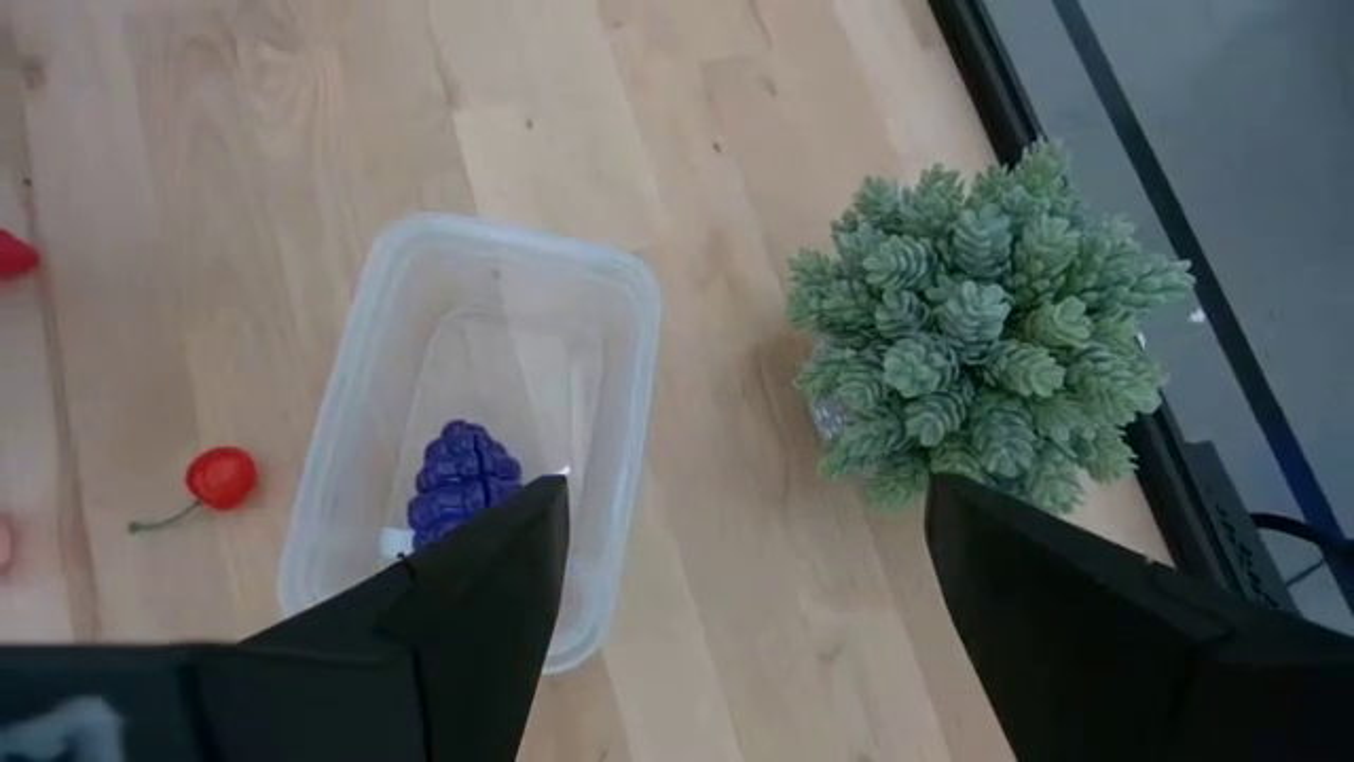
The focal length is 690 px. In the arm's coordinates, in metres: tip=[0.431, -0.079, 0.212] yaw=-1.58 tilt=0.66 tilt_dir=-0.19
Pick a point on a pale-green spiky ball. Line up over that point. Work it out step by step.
Pale-green spiky ball: at (976, 303)
Going straight down, the gripper lands at: (635, 557)
Offset right in the picture ≈ 0.096 m
Offset up in the picture ≈ 0.075 m
Picture right, in the arm's axes = (cos(yaw), sin(yaw)) = (cos(-1.58), sin(-1.58)) = (-0.009, -1.000)
Picture up, in the arm's axes = (-sin(yaw), cos(yaw)) = (1.000, -0.009)
Move = offset right × picture right + offset up × picture up = 0.096 × (-0.009, -1.000) + 0.075 × (1.000, -0.009) = (0.074, -0.097) m
Target = tip + move = (0.431, -0.079) + (0.074, -0.097) = (0.505, -0.176) m
Distance to move = √(0.074² + (-0.097)²) = 0.122 m
Already lined up (within 0.02 m)? 0.122 ≥ 0.02, so no
